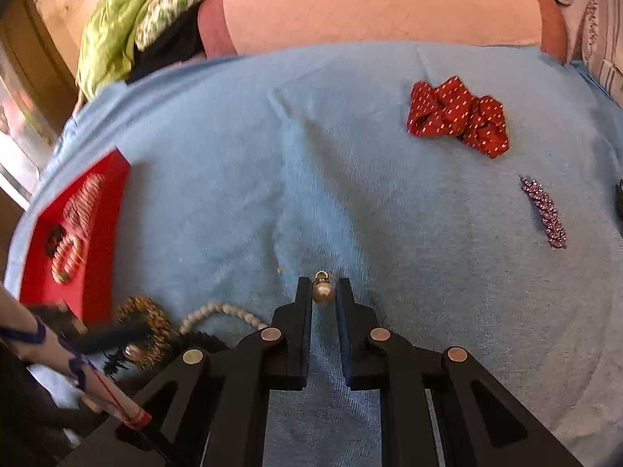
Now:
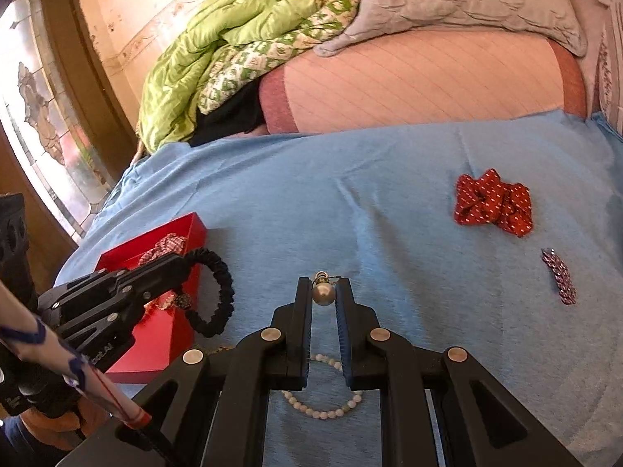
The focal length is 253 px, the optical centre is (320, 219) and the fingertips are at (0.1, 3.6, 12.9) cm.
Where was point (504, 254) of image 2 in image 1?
[473, 176]
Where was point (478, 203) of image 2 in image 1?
[438, 111]
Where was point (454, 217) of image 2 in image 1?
[408, 127]
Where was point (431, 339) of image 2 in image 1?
[375, 282]
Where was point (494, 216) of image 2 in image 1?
[459, 127]
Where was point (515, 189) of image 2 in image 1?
[485, 101]
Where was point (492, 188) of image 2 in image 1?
[455, 97]
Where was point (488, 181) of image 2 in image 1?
[451, 89]
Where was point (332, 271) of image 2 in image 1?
[253, 194]
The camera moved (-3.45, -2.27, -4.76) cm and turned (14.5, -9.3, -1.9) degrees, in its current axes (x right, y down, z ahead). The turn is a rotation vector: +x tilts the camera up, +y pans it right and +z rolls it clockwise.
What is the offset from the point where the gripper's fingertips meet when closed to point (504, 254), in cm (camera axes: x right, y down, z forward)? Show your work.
In image 1: (473, 176)
Lens distortion: too large to triangulate
Depth ≈ 19.4 cm
Right of the camera ≈ 17.8 cm
Down from the camera ≈ 3.4 cm
Offset = (right, down, depth) - fingertips = (17.8, 3.4, 19.4) - (0.1, 3.6, 12.9) = (17.7, -0.2, 6.5) cm
Would the fingertips close on that exact spot? no
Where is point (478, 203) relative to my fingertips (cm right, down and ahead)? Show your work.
In image 1: (438, 111)
Lens distortion: too large to triangulate
Depth ≈ 21.6 cm
Right of the camera ≈ 15.9 cm
Down from the camera ≈ -1.6 cm
Offset = (right, down, depth) - fingertips = (15.9, -1.6, 21.6) - (0.1, 3.6, 12.9) = (15.8, -5.2, 8.7) cm
Would the fingertips close on that exact spot? no
